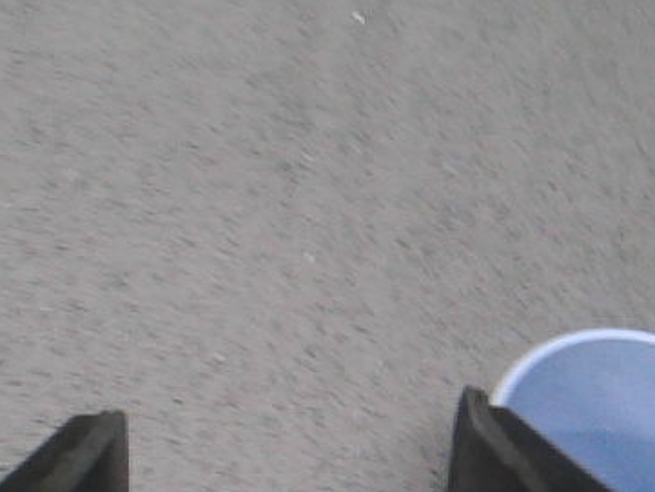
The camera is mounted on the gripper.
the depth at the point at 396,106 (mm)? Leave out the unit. 444
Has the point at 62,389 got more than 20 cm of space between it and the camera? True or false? true
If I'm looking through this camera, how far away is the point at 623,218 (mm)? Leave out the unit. 406
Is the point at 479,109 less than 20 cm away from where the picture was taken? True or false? false
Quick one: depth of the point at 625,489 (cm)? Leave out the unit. 28.1
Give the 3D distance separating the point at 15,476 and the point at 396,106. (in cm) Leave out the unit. 36.9
